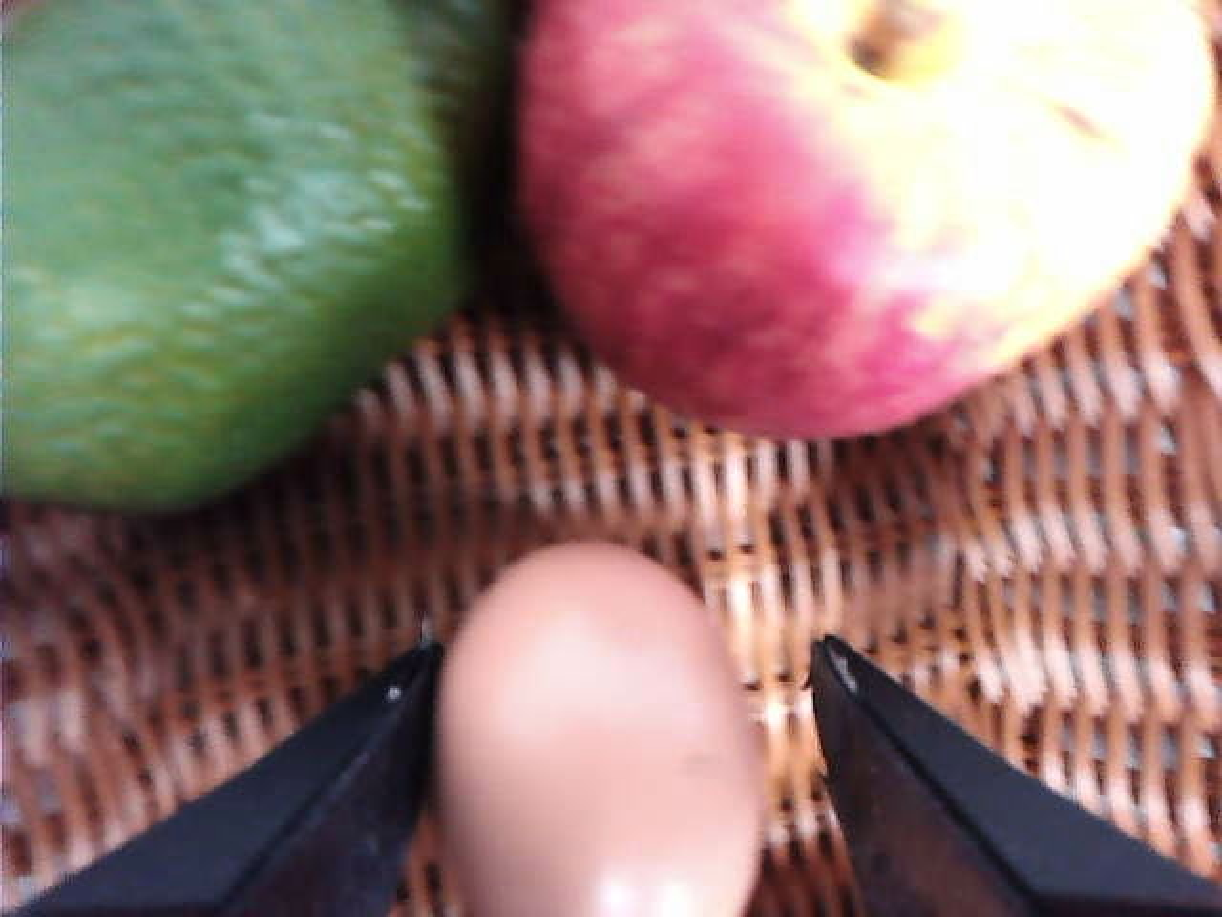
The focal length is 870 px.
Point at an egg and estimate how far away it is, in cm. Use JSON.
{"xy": [598, 736], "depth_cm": 10.1}
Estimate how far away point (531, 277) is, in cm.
13.7
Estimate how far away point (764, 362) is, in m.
0.08
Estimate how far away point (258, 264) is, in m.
0.09
